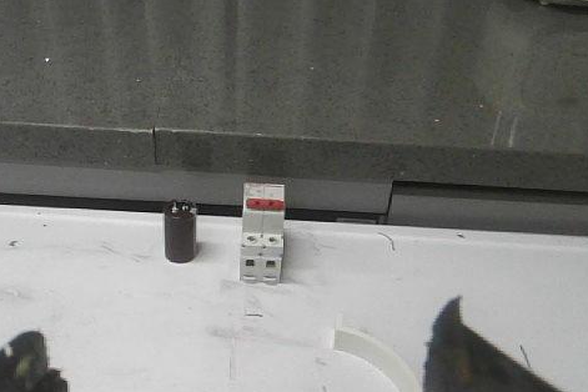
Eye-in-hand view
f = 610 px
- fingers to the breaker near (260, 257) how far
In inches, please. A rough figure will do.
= 16
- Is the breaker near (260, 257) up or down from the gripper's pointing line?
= down
